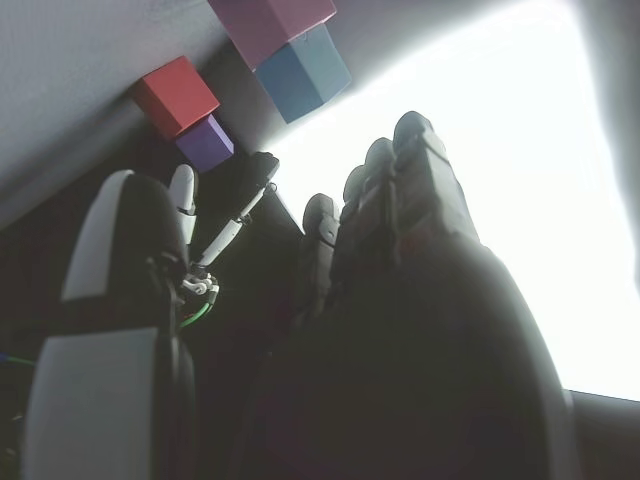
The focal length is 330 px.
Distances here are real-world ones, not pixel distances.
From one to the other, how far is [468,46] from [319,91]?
0.230 m

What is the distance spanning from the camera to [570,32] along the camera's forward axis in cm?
32.8

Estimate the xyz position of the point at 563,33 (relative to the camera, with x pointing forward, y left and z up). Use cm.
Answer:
(33.1, -22.7, 22.8)

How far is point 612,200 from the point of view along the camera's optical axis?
0.413m

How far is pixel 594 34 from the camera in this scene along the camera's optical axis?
318 millimetres

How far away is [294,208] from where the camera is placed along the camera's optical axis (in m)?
0.755

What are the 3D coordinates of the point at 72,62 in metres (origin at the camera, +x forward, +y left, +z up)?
(0.221, 0.186, 0.133)

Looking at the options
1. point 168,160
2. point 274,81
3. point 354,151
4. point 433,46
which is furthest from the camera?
point 168,160

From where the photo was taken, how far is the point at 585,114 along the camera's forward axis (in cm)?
37.0

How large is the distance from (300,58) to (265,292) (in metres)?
0.701

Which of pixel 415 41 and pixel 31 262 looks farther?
pixel 31 262

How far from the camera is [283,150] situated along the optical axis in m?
0.642

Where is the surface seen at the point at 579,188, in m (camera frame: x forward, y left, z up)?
(0.429, -0.311, 0.088)

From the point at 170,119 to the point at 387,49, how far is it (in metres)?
0.286

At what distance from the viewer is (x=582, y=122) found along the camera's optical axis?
376 millimetres

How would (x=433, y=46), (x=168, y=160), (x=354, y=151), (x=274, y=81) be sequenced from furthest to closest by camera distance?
1. (x=168, y=160)
2. (x=354, y=151)
3. (x=433, y=46)
4. (x=274, y=81)

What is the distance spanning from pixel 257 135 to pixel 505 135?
1.463 feet

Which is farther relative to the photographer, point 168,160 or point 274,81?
point 168,160

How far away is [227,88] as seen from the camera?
608mm

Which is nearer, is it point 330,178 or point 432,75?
point 432,75

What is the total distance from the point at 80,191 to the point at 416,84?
0.758 m

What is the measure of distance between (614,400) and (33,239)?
4.102 feet

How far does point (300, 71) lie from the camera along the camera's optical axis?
10.55 inches
